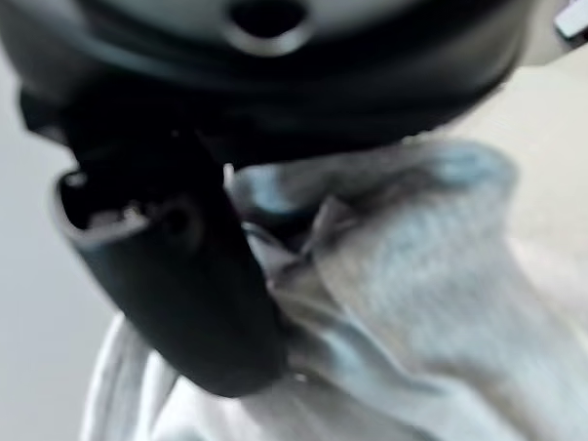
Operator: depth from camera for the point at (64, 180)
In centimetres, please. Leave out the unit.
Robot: 6.1
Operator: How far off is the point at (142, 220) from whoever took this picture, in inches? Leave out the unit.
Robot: 2.3
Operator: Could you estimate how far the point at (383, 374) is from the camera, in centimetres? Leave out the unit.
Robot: 8.6
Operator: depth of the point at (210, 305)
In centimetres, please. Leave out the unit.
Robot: 6.4
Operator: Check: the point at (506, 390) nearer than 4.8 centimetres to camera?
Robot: Nope
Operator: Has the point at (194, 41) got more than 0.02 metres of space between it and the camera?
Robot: Yep
